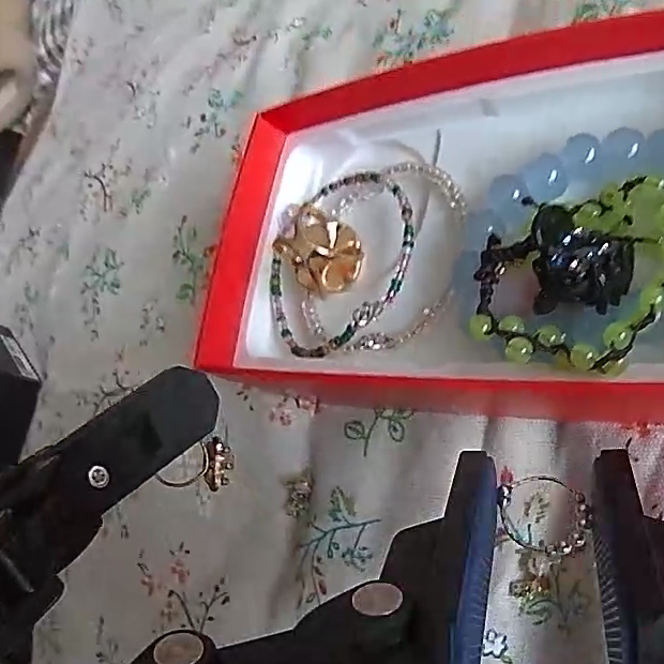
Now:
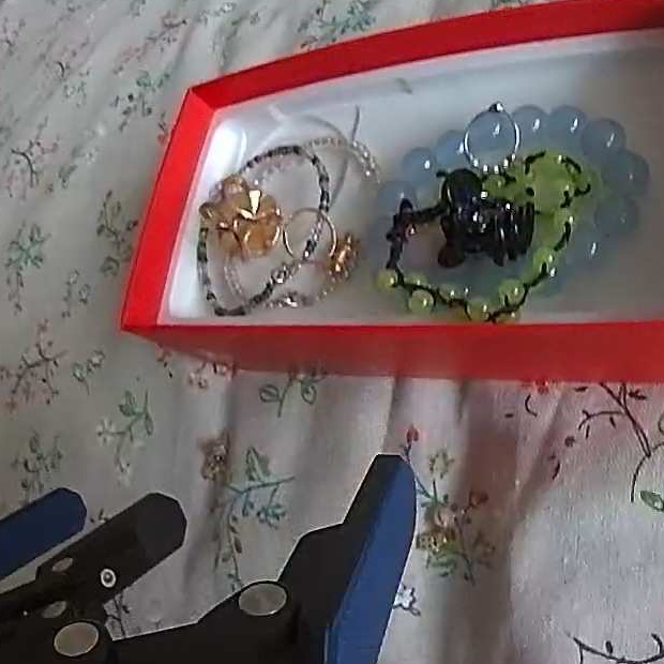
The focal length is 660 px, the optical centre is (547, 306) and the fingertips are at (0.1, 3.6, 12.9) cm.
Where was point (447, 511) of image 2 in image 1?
[542, 558]
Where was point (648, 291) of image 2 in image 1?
out of view
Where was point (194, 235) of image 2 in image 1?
[268, 267]
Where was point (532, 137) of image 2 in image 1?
[630, 162]
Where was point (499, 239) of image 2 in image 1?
[600, 285]
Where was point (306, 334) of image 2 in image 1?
[392, 379]
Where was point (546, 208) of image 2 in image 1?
[648, 234]
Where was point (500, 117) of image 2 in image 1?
[594, 142]
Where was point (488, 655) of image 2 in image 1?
out of view
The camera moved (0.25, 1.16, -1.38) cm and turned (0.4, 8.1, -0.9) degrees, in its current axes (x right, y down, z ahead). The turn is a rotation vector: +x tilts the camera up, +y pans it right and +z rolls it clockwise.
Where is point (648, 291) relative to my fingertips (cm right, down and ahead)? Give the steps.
Match in image 1: out of view, so can't triangulate
Depth ≈ 15.3 cm
Right of the camera = (x - centre x) · depth / focal length = (648 - 547) · 15.3 / 660 = 2.3 cm
Down from the camera = (y - centre y) · depth / focal length = (291 - 306) · 15.3 / 660 = -0.3 cm
From the fingertips = (right, down, depth) - fingertips = (2.3, -0.3, 15.3) - (0.1, 3.6, 12.9) = (2.2, -3.9, 2.4) cm
Between the fingers? no
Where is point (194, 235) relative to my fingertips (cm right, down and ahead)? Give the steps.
Match in image 1: (268, 267)
Lens distortion: too large to triangulate
Depth ≈ 20.0 cm
Right of the camera ≈ -12.0 cm
Down from the camera ≈ -2.4 cm
From the fingertips = (right, down, depth) - fingertips = (-12.0, -2.4, 20.0) - (0.1, 3.6, 12.9) = (-12.1, -6.0, 7.1) cm
Between the fingers? no
